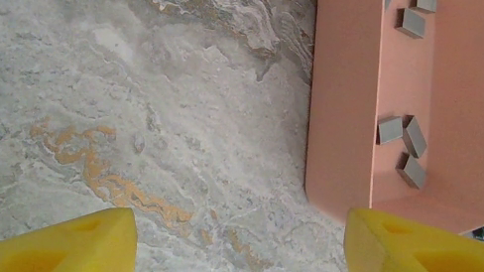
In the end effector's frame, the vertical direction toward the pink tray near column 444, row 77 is down.
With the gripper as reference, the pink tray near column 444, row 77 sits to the right.
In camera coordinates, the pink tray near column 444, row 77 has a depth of 26.1 cm.
